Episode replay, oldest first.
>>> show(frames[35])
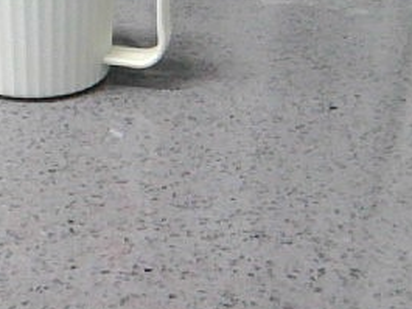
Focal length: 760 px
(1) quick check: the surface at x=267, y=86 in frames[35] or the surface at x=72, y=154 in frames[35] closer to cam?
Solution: The surface at x=72, y=154 in frames[35]
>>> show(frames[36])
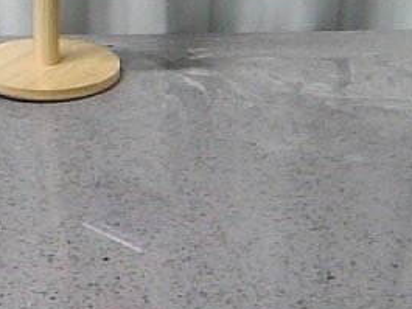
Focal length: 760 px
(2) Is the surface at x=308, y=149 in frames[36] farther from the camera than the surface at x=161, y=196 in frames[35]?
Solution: Yep
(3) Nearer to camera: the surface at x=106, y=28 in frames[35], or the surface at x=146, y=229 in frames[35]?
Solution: The surface at x=146, y=229 in frames[35]
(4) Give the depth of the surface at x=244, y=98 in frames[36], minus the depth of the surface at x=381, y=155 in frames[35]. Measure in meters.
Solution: 0.299 meters
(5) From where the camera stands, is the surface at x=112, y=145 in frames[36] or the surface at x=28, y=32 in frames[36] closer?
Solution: The surface at x=112, y=145 in frames[36]
